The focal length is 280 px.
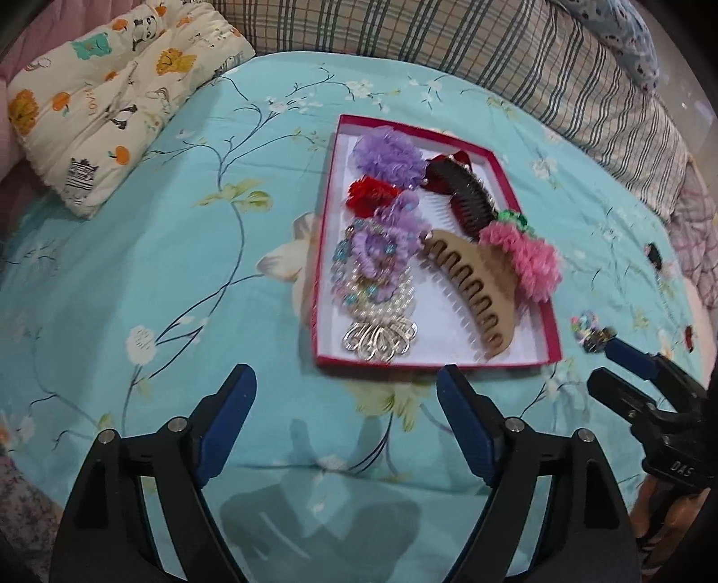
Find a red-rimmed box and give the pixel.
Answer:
(326, 233)

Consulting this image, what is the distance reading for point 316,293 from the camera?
0.184 meters

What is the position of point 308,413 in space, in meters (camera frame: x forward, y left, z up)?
(0.163, 0.024, -0.076)

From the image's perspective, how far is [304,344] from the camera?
186 millimetres

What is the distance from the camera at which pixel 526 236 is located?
18.8 cm

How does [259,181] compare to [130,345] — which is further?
[259,181]

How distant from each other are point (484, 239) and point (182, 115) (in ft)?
1.380

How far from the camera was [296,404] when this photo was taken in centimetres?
16.5

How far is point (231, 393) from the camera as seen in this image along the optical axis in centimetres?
9.0

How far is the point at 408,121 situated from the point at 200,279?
33.4 centimetres

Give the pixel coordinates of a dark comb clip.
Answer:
(467, 197)

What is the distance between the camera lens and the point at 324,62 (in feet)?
1.136

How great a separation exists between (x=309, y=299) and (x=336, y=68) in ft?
1.307

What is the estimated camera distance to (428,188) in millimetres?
278

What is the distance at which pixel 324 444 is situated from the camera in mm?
154

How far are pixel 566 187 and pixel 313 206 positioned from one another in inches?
17.48

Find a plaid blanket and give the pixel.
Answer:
(516, 50)

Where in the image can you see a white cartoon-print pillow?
[112,103]

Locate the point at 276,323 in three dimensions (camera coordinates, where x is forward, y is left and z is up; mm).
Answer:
(191, 49, -21)

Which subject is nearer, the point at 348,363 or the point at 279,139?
the point at 348,363
